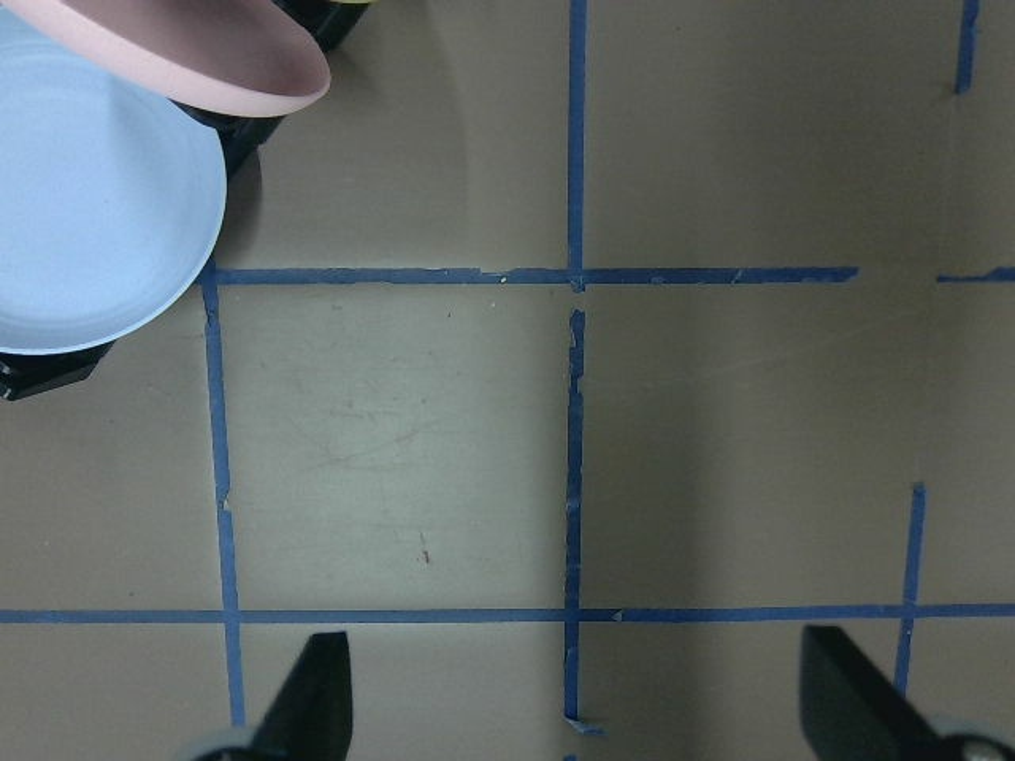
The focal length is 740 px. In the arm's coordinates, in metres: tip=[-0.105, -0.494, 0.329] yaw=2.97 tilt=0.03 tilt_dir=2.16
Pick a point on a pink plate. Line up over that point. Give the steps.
Pink plate: pixel (227, 56)
Where the gripper would land: (524, 401)
Offset right in the image ≈ -0.148 m
Offset up in the image ≈ 0.196 m
Image right, in the arm's axes = (cos(yaw), sin(yaw)) = (cos(2.97), sin(2.97)) = (-0.985, 0.171)
Image up, in the arm's axes = (-sin(yaw), cos(yaw)) = (-0.171, -0.985)
Move = offset right × image right + offset up × image up = -0.148 × (-0.985, 0.171) + 0.196 × (-0.171, -0.985) = (0.112, -0.218) m
Goal = tip + move = (-0.105, -0.494) + (0.112, -0.218) = (0.007, -0.712) m
Distance to move = √(0.112² + (-0.218)²) = 0.245 m
Lined up to begin with (within 0.02 m)? 0.245 ≥ 0.02, so no
